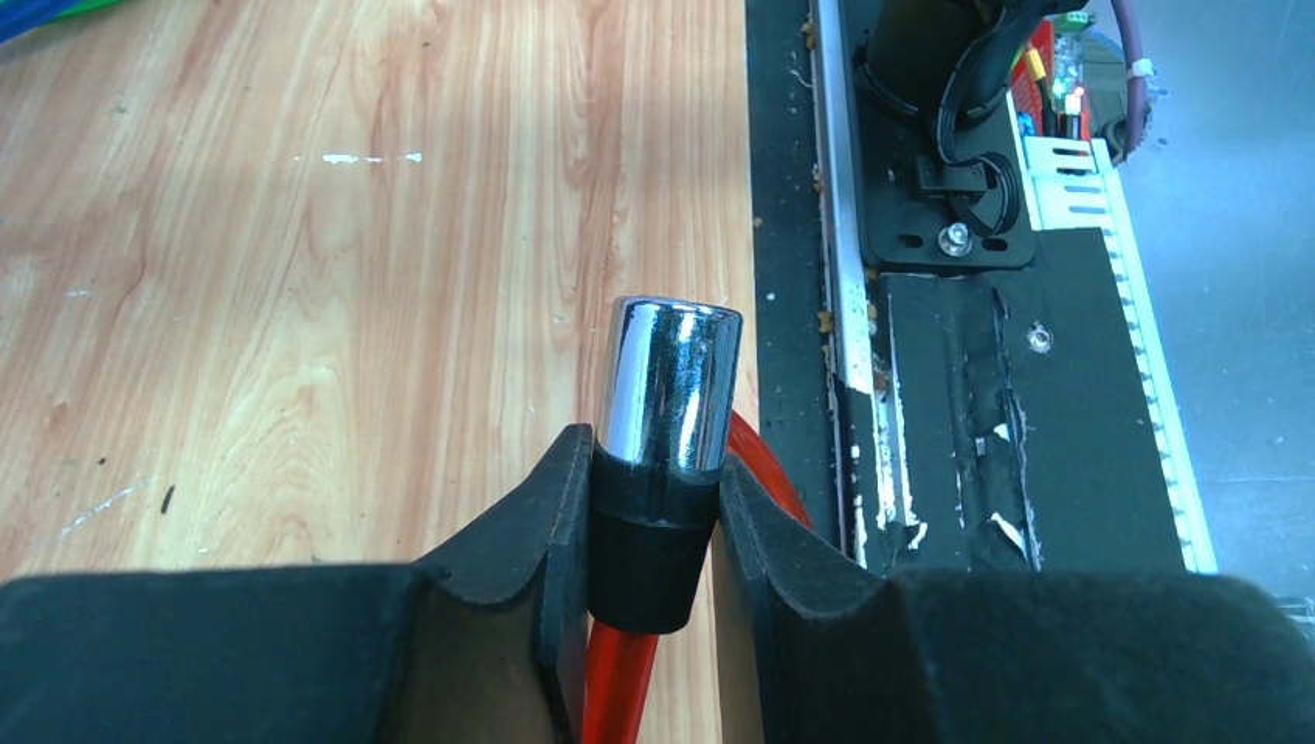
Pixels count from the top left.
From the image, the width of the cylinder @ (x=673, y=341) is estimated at 2 cm.
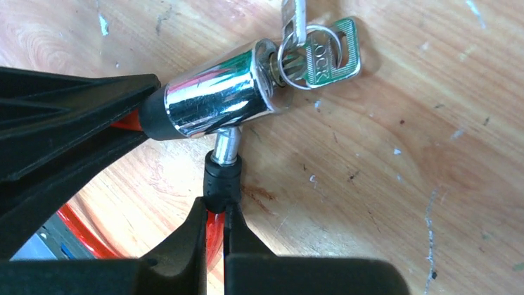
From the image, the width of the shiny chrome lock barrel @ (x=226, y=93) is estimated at 2 cm.
